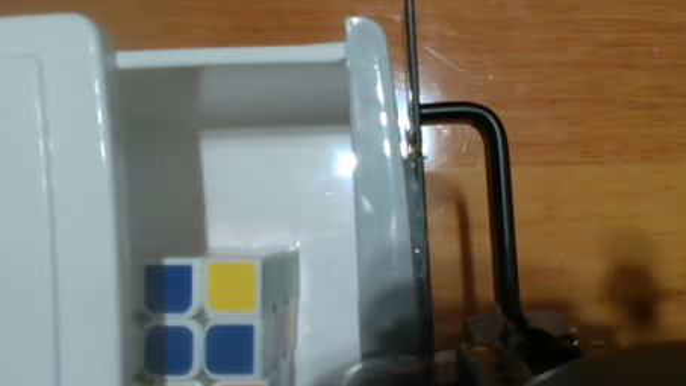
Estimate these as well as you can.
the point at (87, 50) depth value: 18.4 centimetres
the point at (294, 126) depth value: 28.2 centimetres
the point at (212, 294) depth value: 21.8 centimetres
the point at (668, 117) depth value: 36.1 centimetres
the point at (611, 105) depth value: 36.4 centimetres
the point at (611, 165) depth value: 36.3 centimetres
